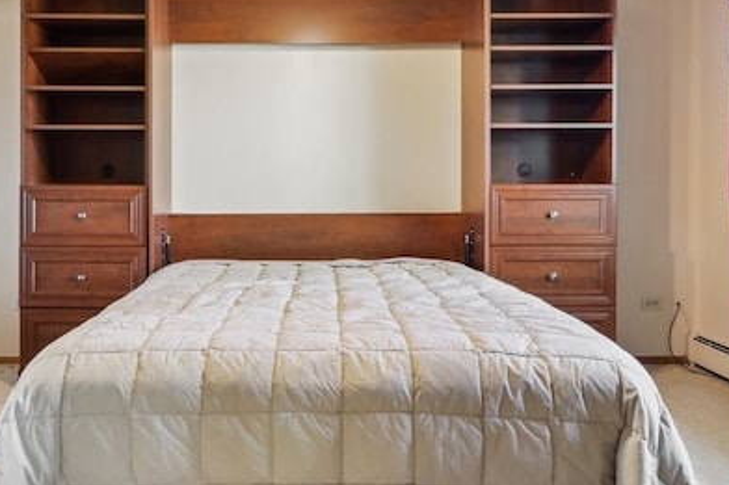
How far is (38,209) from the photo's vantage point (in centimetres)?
272

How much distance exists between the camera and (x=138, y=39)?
3027 millimetres

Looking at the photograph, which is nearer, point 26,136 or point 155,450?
point 155,450

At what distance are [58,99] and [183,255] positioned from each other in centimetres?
118

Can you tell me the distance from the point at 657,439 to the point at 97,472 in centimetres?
131

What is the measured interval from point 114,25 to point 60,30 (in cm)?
32

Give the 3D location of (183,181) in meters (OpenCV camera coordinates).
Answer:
(-1.05, -0.36, 3.10)

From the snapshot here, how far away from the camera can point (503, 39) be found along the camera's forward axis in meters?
3.26

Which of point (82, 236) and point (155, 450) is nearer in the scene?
point (155, 450)

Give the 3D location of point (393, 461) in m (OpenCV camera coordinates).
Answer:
(0.06, 0.51, 1.40)

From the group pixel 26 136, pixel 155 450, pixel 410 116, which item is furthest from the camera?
pixel 410 116

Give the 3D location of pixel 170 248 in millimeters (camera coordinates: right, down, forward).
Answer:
(-1082, 26, 3014)

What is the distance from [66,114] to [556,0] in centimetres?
292

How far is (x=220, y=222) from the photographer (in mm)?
3090

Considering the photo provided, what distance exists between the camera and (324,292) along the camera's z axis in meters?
2.12

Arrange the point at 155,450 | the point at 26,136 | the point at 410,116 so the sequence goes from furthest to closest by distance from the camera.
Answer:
the point at 410,116 → the point at 26,136 → the point at 155,450

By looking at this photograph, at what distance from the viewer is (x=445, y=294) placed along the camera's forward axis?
2113mm

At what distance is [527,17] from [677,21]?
1.15 meters

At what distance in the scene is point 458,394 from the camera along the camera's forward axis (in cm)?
142

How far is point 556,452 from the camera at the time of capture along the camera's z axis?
4.69 ft

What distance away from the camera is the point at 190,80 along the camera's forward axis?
304 centimetres

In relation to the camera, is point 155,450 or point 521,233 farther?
point 521,233

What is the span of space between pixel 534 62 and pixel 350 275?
1772mm
